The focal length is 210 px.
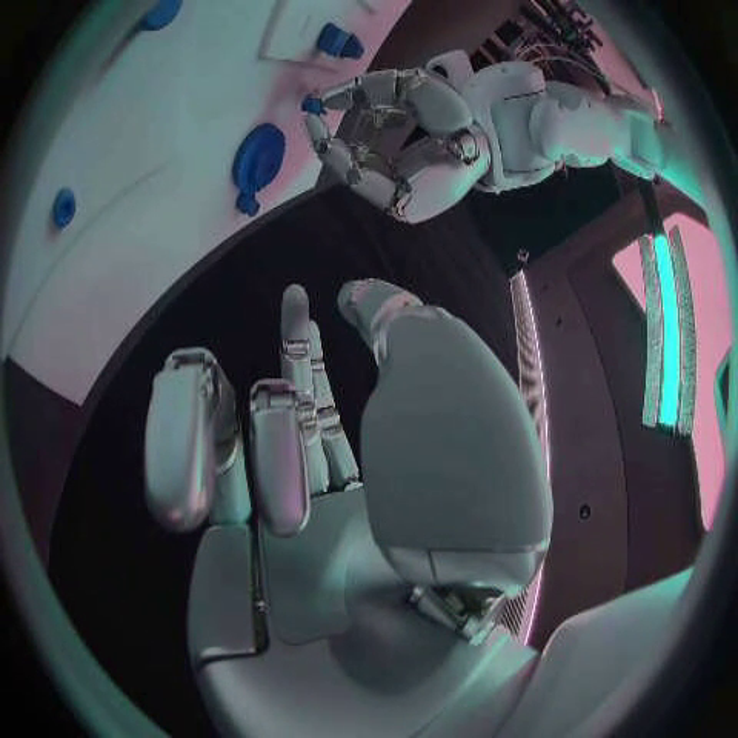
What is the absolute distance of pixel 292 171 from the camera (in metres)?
0.209

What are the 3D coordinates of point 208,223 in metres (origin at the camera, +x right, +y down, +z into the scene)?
(-0.150, -0.112, 0.147)

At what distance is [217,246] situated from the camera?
0.182 m

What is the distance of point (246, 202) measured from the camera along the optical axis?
0.164 m

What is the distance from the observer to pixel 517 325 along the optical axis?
2.088 m

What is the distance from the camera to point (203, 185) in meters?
0.113

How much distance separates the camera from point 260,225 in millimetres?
234

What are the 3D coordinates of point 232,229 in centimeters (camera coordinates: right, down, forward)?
(-15.0, -12.8, 18.9)

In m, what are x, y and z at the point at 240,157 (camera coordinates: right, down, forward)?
(-0.105, -0.145, 0.123)

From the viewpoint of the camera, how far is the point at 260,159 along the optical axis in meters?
0.136

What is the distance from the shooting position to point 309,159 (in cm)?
21.8

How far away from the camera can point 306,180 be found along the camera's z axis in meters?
0.254
